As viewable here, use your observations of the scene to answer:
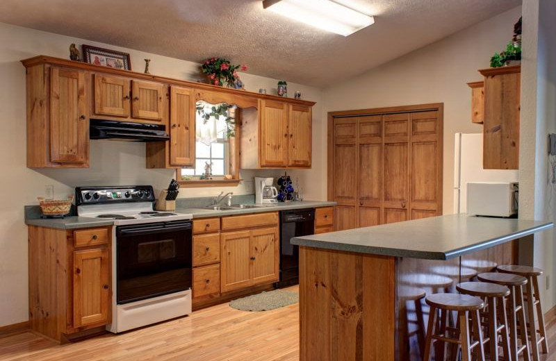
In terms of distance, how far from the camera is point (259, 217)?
4902 millimetres

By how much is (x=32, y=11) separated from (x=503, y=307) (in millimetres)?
3677

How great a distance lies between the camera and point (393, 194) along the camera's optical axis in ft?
19.7

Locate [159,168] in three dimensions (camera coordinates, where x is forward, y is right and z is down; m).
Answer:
(4.47, -1.07, -0.11)

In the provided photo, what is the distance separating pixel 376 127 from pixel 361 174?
0.62 m

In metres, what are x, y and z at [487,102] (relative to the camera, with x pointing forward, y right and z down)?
(3.99, 1.69, -0.63)

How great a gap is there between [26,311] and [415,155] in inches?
169

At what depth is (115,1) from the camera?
3.60 metres

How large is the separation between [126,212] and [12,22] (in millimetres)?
1708

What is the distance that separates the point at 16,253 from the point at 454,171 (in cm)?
399

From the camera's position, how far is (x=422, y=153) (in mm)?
5801

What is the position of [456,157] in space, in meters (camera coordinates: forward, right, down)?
(4.91, 1.76, -0.22)

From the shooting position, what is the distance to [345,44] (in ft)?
17.3

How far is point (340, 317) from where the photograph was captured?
2.52 m

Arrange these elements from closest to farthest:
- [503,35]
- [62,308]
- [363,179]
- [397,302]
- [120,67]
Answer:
[397,302], [62,308], [120,67], [503,35], [363,179]

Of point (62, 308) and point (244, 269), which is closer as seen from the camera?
point (62, 308)

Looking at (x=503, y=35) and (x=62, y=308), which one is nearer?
(x=62, y=308)

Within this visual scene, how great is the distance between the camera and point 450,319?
295 cm

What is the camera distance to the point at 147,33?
13.7ft

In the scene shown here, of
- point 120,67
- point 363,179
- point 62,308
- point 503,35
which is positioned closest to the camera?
point 62,308

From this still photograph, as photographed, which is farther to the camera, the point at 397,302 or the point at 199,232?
the point at 199,232

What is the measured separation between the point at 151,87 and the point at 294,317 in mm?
2298

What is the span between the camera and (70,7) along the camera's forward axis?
355cm
